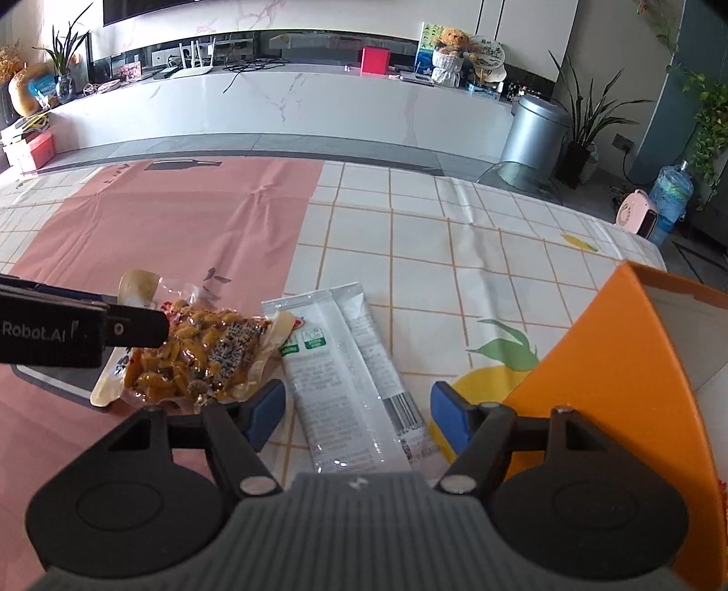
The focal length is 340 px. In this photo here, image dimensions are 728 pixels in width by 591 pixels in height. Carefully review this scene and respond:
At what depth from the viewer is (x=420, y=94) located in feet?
4.070

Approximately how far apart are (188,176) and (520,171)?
1.383 m

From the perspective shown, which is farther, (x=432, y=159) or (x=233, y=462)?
(x=432, y=159)

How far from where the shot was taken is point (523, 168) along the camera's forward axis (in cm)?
126.3

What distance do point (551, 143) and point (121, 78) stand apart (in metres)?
2.235

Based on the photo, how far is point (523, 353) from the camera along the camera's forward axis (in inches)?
8.19

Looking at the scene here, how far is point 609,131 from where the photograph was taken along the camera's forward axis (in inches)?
55.83

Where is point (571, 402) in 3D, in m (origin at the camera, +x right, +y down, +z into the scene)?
(0.079, 0.036, 0.106)

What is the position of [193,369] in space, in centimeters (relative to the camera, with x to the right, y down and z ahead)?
(-8.2, 3.1, 15.2)

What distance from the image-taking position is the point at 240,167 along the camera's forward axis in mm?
325

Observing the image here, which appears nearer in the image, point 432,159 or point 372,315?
point 372,315

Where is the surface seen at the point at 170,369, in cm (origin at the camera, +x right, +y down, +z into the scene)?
(-9.4, 3.1, 14.8)

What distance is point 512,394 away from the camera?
0.155 metres

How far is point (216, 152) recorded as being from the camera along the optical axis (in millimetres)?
1241

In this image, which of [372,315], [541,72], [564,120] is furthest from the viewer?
[541,72]

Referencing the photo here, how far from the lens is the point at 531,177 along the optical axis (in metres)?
1.267

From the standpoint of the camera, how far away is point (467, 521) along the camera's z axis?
0.046 m

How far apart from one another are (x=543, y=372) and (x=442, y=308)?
10.1cm

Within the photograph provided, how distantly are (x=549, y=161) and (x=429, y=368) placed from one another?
1.428 metres

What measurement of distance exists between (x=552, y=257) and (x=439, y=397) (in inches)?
9.12

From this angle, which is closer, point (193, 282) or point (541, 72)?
point (193, 282)

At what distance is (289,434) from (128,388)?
8.8cm

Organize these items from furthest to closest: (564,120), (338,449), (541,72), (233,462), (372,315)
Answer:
(541,72)
(564,120)
(372,315)
(338,449)
(233,462)
